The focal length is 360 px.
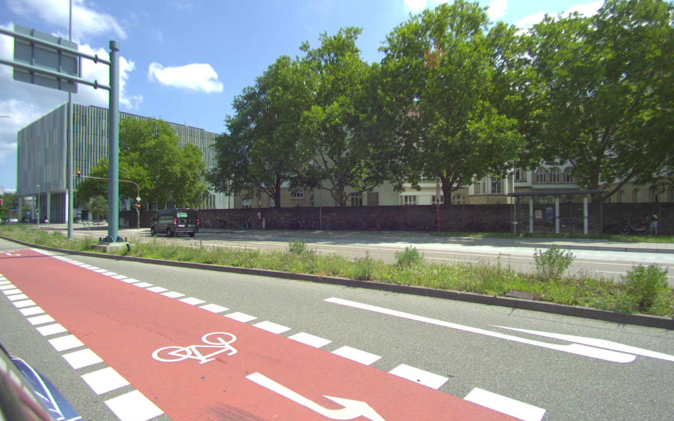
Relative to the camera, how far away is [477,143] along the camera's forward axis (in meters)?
22.8

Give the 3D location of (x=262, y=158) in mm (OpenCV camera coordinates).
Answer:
(-6541, -4467, 31750)

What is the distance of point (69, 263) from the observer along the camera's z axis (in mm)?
10887

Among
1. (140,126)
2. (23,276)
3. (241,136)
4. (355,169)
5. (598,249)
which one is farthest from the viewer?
(140,126)

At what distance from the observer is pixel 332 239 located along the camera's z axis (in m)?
25.8

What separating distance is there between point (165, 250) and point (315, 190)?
33792 millimetres

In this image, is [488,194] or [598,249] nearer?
[598,249]

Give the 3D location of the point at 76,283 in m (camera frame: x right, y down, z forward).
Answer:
(-5.61, 1.52, 7.74)

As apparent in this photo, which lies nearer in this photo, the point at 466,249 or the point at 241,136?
the point at 466,249

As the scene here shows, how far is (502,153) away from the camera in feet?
80.0

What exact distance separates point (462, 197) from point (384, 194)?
2077cm

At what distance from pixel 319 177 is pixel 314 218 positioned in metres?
4.11

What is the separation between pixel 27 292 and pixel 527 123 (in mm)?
27061

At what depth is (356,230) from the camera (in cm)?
3329

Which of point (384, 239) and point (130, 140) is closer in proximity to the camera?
point (384, 239)

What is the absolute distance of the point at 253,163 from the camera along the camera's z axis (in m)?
30.7

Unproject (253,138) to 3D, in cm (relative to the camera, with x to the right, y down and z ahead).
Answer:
(-794, -667, 3449)

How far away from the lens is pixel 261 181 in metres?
37.2

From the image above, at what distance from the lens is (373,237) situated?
2486 centimetres

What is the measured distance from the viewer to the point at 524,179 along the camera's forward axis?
58.6 m

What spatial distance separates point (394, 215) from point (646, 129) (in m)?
17.9

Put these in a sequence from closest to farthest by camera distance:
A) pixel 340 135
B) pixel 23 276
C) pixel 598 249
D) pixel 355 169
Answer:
pixel 23 276 < pixel 598 249 < pixel 340 135 < pixel 355 169

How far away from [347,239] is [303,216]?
1191 centimetres
